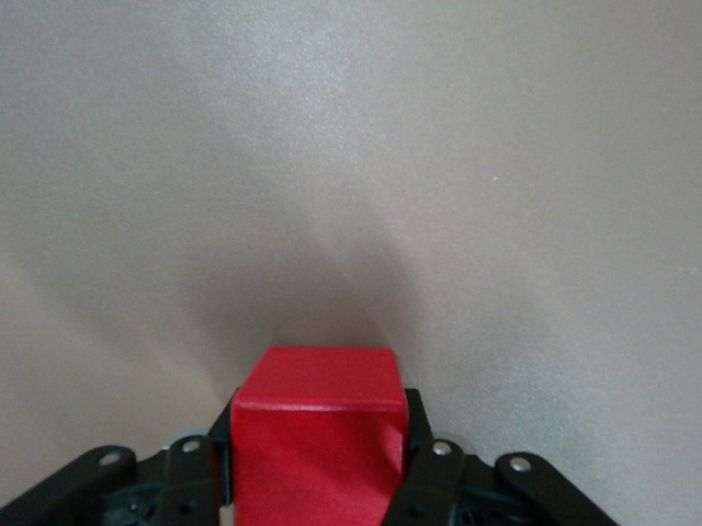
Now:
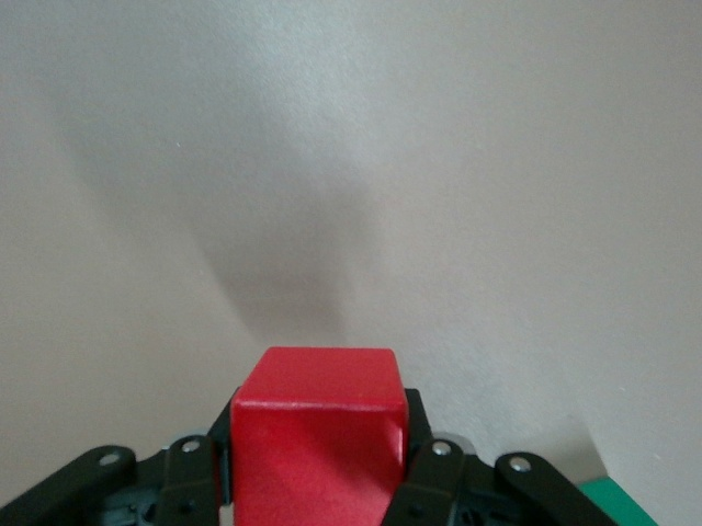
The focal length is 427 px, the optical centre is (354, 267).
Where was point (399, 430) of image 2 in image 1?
moved
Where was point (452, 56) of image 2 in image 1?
[644, 158]
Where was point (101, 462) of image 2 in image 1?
on the gripper
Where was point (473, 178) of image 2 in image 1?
[685, 317]
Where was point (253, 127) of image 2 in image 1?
[375, 292]
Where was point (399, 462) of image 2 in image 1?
moved
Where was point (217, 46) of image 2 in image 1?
[312, 191]
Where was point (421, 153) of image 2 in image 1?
[610, 295]
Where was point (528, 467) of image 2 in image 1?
on the gripper
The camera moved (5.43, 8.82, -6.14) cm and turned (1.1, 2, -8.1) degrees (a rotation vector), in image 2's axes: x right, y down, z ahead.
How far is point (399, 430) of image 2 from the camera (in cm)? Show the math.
Match in image 1: it moved, so can't triangulate
Depth ~ 11.5 cm
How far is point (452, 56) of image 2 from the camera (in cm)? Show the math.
Match in image 1: (644, 158)
Lens distortion: small
With the camera's turn undone = (644, 158) rotated by (-1.1, -2, 8.1) degrees = (633, 209)
Parallax in x = 633 - 452 = 181 px
Pixels from centre = 633 - 354 = 279 px
Depth = (focal length * move right - pixels from centre * move ahead) / parallax = (427 * 5.43 - 279 * (-6.14)) / 181 = (2318.61 - (-1713.06)) / 181 = 4031.67 / 181 = 22.3 cm
